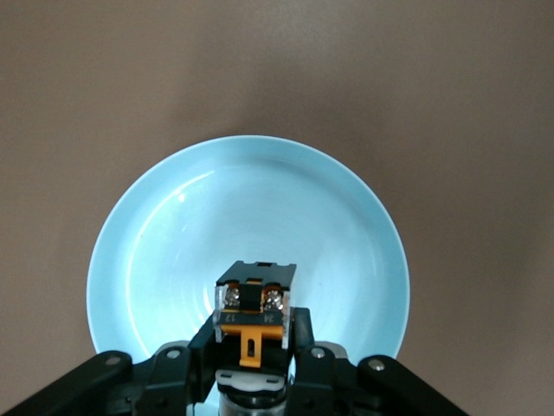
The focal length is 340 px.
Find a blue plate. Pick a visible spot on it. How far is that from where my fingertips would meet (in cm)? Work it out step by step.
Where the fingertips would meet: at (258, 338), depth ≈ 16.4 cm
Blue plate: at (248, 198), depth ≈ 20.5 cm
Forward = object depth - fingertip depth = 20.5 - 16.4 = 4.1 cm
Right of the fingertips ≈ -0.8 cm
Down from the fingertips ≈ -7.0 cm
Straight-line distance = √(forward² + right² + down²) = √(4.1² + (-0.8)² + (-7.0)²) = 8.2 cm
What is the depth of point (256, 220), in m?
0.207
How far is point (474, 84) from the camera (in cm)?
21.7
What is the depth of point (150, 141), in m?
0.207
